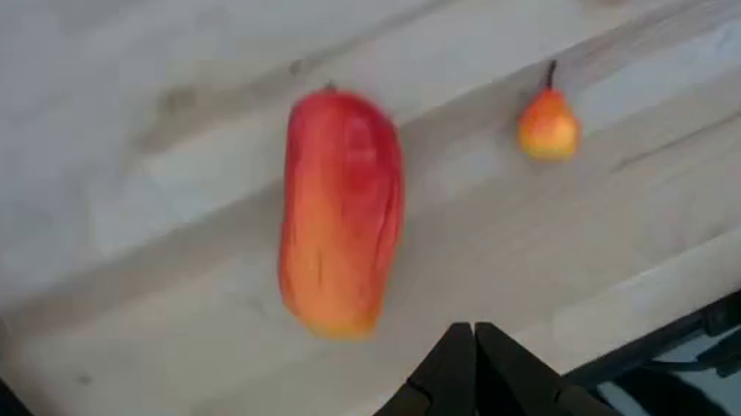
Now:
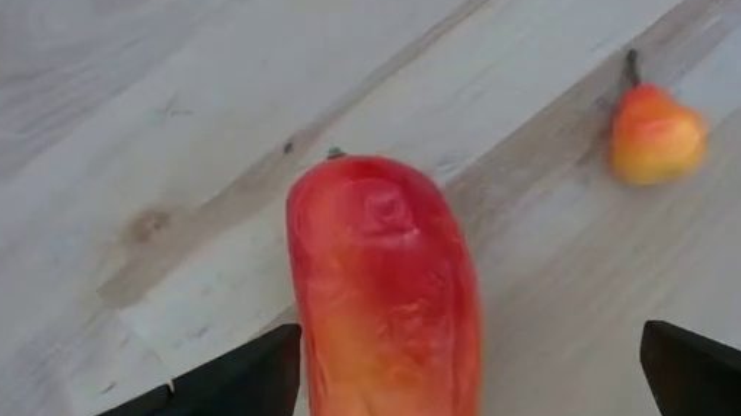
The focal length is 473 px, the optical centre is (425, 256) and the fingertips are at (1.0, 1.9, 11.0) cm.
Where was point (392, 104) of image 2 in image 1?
[377, 56]
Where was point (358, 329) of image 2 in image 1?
[323, 205]
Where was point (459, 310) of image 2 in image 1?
[389, 208]
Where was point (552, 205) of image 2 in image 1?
[473, 156]
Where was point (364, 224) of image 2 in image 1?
[342, 140]
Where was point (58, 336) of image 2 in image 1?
[97, 167]
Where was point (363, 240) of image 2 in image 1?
[338, 150]
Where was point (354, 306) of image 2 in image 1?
[323, 190]
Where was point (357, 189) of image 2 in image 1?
[341, 116]
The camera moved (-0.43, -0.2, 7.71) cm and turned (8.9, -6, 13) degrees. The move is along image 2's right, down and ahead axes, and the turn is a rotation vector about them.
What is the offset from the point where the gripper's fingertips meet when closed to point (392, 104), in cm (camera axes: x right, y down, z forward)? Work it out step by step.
In image 1: (377, 56)
Lens distortion: small
Without the rotation = (377, 56) rotated by (-8.9, 6, -13) degrees = (394, 148)
Disparity in y = 148 − 104 = 44 px
Pixels from centre = 148 − 256 = -108 px
Depth = (focal length × move down − pixels from centre × move ahead) ÷ disparity = (473 × (-0.2) − (-108) × 7.71) ÷ 44 = (-94.6 − (-832.68)) ÷ 44 = 738.08 ÷ 44 = 16.8 cm
Right of the camera = (x − centre x) × depth ÷ focal length = (392 − 425) × 16.8 ÷ 473 = -1.2 cm
Down from the camera = (y − centre y) × depth ÷ focal length = (104 − 256) × 16.8 ÷ 473 = -5.4 cm
Offset = (right, down, depth) − fingertips = (-1.2, -5.4, 16.8) − (1.0, 1.9, 11.0) = (-2.2, -7.3, 5.8) cm
Between the fingers? no
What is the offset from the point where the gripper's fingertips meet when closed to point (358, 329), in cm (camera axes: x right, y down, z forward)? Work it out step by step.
In image 1: (323, 205)
Lens distortion: small
Without the rotation = (323, 205) rotated by (-8.9, 6, -13) degrees = (373, 297)
Disparity in y = 297 − 329 = -32 px
Pixels from centre = 297 − 256 = 41 px
Depth = (focal length × move down − pixels from centre × move ahead) ÷ disparity = (473 × (-0.2) − 41 × 7.71) ÷ (-32) = (-94.6 − 316.11) ÷ (-32) = -410.71 ÷ (-32) = 12.8 cm
Right of the camera = (x − centre x) × depth ÷ focal length = (358 − 425) × 12.8 ÷ 473 = -1.8 cm
Down from the camera = (y − centre y) × depth ÷ focal length = (329 − 256) × 12.8 ÷ 473 = 2.0 cm
Offset = (right, down, depth) − fingertips = (-1.8, 2.0, 12.8) − (1.0, 1.9, 11.0) = (-2.8, 0.1, 1.8) cm
Between the fingers? no
